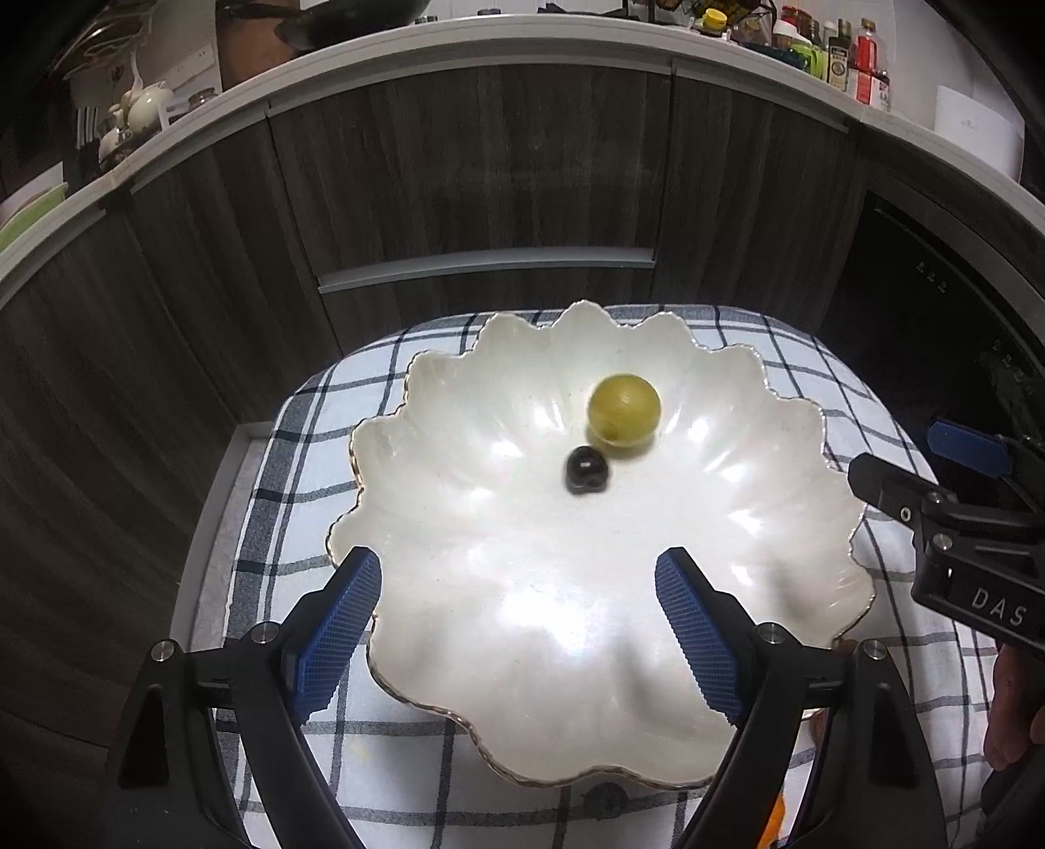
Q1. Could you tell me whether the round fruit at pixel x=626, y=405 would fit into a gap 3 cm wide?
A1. nope

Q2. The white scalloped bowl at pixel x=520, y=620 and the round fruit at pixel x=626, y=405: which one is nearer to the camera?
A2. the white scalloped bowl

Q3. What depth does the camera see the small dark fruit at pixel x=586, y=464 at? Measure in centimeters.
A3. 23.7 cm

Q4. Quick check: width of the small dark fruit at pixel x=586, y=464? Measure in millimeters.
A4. 27 mm

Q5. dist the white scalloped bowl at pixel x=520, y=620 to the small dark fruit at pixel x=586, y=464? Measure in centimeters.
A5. 9.8 cm

